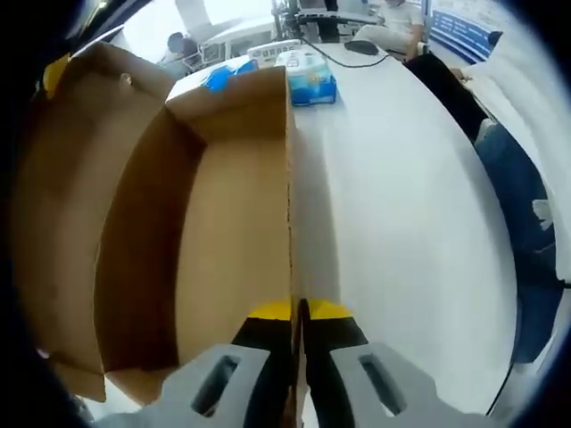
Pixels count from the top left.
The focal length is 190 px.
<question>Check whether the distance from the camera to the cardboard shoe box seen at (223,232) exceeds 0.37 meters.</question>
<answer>Nope</answer>
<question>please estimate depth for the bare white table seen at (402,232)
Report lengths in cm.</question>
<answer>It's about 15.2 centimeters away.</answer>
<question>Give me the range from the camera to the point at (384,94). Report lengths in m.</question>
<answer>It's 0.245 meters away.</answer>
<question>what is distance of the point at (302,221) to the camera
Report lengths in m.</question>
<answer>The camera is 0.170 meters from the point at (302,221).</answer>
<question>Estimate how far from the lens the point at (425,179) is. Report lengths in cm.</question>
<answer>It's 17.1 centimeters away.</answer>
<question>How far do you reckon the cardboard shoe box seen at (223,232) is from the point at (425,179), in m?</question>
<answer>Just about 0.223 meters.</answer>
